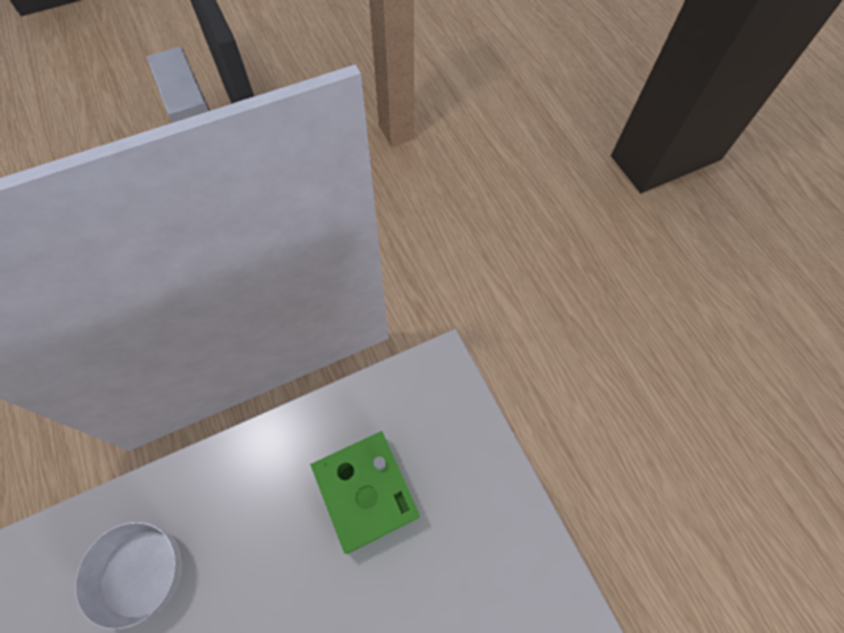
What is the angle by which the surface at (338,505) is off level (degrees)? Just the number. 0
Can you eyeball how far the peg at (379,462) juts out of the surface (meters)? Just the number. 0.015
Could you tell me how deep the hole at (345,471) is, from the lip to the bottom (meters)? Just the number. 0.037
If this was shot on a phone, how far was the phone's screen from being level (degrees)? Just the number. 25
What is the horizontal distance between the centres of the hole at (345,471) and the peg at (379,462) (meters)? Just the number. 0.044
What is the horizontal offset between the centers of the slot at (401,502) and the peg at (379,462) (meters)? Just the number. 0.054
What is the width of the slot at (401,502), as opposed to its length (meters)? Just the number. 0.011
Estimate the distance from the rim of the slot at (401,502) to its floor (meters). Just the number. 0.015
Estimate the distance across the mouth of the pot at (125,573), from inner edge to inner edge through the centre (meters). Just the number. 0.109
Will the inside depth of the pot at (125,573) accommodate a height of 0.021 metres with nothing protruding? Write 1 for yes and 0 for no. 1
